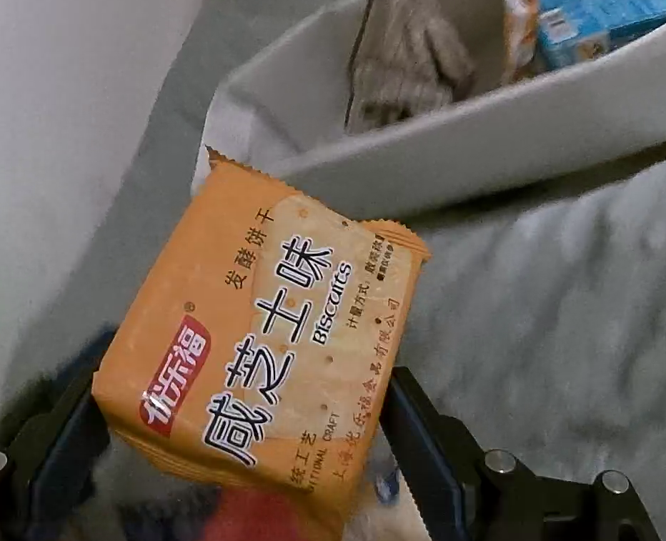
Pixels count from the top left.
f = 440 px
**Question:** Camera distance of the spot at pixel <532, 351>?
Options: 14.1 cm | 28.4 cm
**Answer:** 14.1 cm

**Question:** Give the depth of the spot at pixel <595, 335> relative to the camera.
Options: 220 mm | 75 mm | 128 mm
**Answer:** 128 mm

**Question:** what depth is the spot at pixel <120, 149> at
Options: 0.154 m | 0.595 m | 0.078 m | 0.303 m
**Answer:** 0.595 m

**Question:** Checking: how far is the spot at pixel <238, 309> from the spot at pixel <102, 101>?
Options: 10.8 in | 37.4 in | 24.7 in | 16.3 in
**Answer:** 24.7 in

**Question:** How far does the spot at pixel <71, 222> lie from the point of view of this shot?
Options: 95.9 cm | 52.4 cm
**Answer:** 52.4 cm

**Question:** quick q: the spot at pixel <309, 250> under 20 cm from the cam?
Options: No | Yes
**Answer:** Yes

